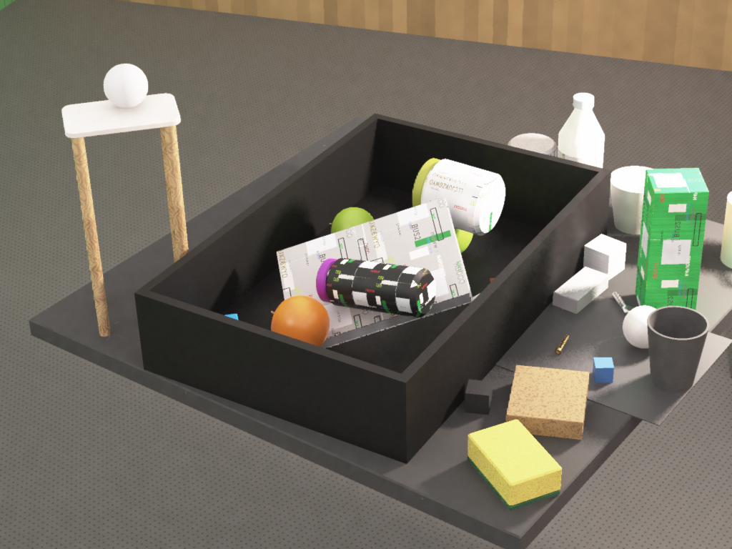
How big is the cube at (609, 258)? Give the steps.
Real span ~ 6.4 cm
Edges: (584, 248), (624, 264)
Span in the image = sqrt((624 - 584)**2 + (264 - 248)**2) = 43 px
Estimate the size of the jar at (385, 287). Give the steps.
Real span ~ 15.8 cm
Edges: (317, 278), (435, 295)
Span in the image = sqrt((435 - 317)**2 + (295 - 278)**2) = 119 px
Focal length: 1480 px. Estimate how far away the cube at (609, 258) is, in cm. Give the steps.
Depth = focal length * real span / span in the image = 1480 * 6.4 / 43 = 220.3 cm
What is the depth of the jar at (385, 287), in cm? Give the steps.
Depth = focal length * real span / span in the image = 1480 * 15.8 / 119 = 196.5 cm
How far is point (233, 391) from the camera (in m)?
1.878
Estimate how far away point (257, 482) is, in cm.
309.0
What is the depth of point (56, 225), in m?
4.037
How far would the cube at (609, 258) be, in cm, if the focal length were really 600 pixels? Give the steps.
Depth = focal length * real span / span in the image = 600 * 6.4 / 43 = 89.3 cm
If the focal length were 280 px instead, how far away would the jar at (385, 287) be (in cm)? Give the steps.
Depth = focal length * real span / span in the image = 280 * 15.8 / 119 = 37.2 cm
